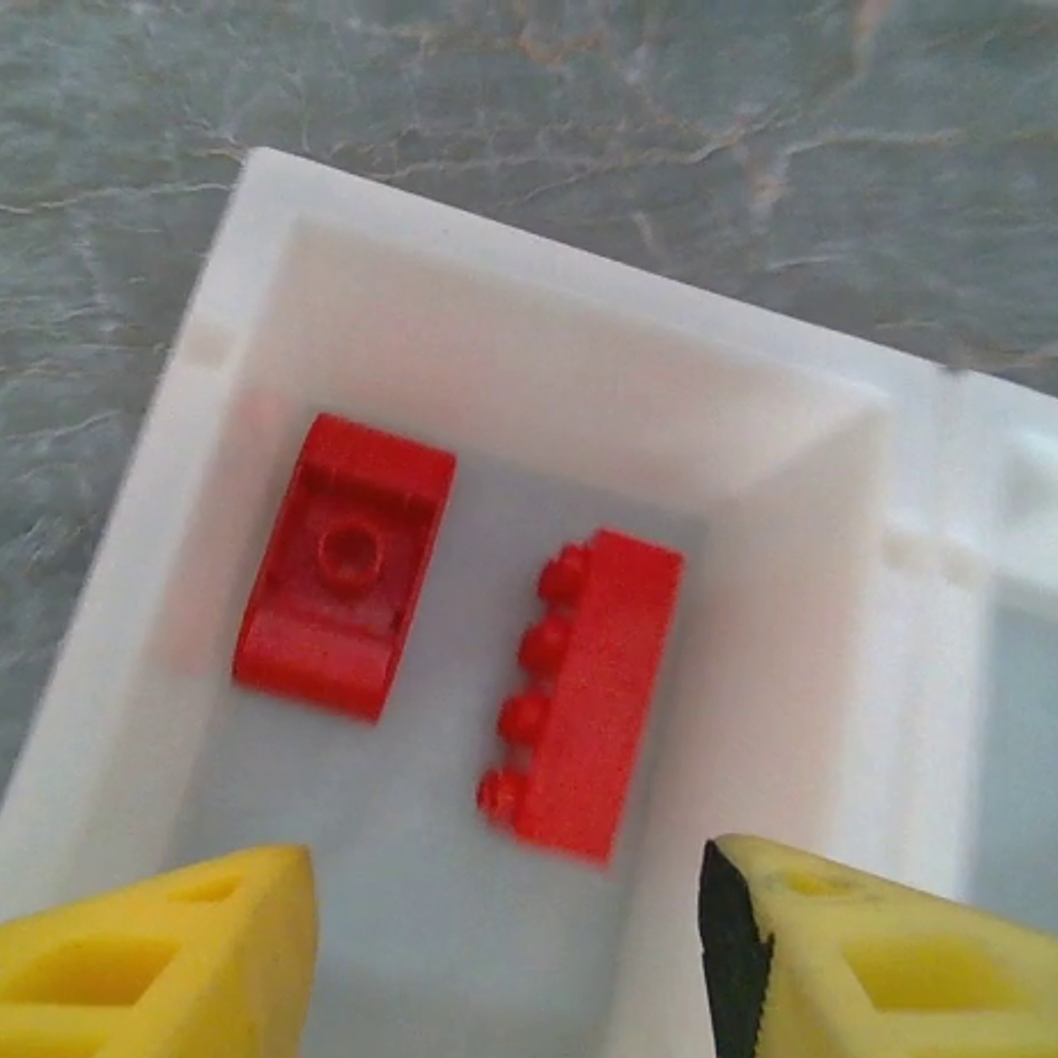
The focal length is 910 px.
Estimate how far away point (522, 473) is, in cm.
20.6
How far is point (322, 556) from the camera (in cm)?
18.1
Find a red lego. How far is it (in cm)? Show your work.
Location: (329, 609)
Opposite edges: (303, 698), (384, 433)
Span in pixels = sqrt((384 - 303)^2 + (698 - 433)^2) = 277 px
Physical span ≈ 5.7 cm
Depth = focal length * physical span / span in pixels = 910 * 5.7 / 277 = 18.7 cm
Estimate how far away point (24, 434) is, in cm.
20.2
